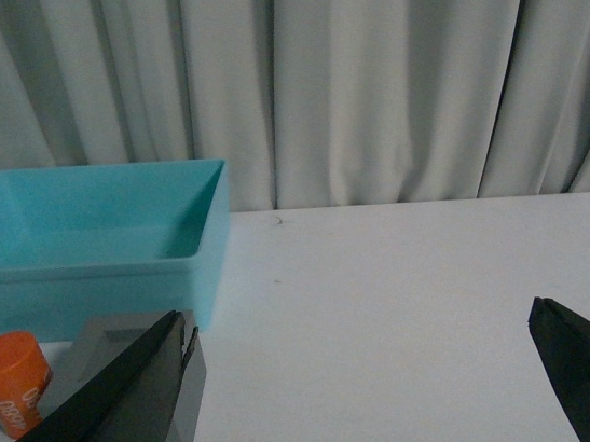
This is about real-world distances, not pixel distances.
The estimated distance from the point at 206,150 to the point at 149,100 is 10.0 cm.
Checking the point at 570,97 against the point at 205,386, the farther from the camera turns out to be the point at 570,97.
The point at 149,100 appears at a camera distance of 56.9 cm.
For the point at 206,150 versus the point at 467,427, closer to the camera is the point at 467,427.
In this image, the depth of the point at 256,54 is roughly 56.0 cm.
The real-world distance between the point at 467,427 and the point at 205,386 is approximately 23.8 cm.
